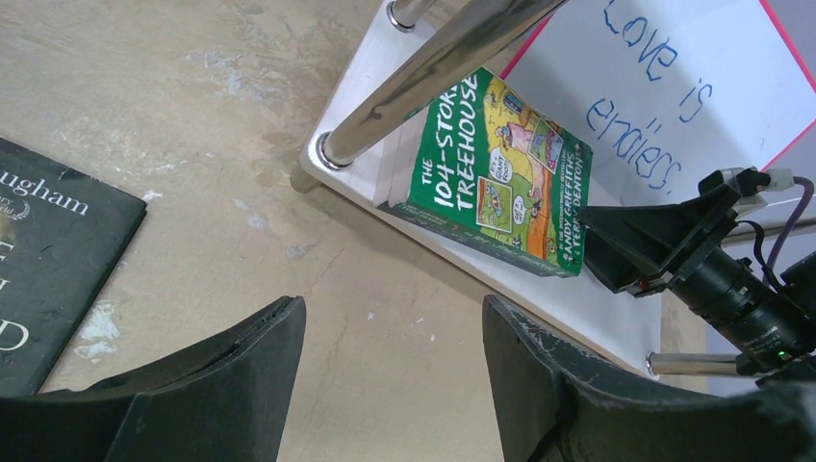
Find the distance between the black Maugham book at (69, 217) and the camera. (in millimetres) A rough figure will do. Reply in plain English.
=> It's about 240 mm away.
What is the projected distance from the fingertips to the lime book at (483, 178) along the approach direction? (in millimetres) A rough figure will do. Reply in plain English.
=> Around 162 mm forward.
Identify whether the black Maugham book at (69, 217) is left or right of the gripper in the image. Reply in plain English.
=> Should be left.
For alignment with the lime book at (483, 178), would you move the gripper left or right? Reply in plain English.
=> I'd say right.
